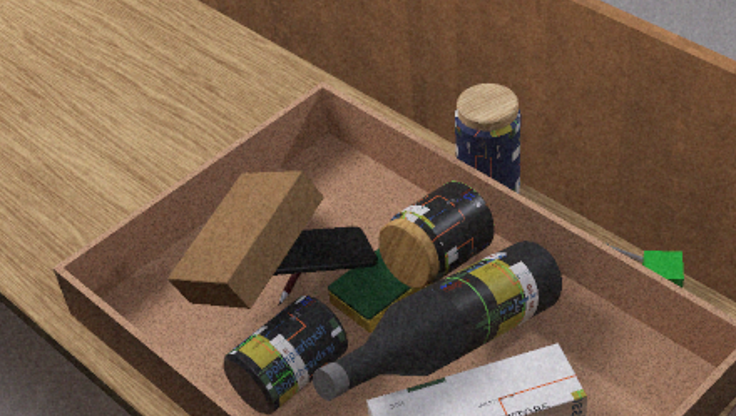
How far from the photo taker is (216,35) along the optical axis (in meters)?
1.707

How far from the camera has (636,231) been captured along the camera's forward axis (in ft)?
5.409

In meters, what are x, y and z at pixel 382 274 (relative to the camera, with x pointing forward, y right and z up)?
(1.325, 0.015, -0.072)

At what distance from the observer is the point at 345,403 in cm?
124.1

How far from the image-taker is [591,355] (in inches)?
49.61

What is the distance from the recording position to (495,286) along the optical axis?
1.209 meters

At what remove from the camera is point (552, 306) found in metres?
1.310

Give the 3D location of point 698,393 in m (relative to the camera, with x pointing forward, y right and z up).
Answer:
(1.129, 0.301, -0.169)

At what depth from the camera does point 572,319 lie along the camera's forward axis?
1.295m

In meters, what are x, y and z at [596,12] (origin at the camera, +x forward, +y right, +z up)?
(1.477, 0.269, 0.230)

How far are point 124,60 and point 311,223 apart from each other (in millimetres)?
426

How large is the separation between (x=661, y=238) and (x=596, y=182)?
0.112 metres

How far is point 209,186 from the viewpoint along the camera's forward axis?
4.663 ft

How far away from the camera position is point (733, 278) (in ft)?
5.123
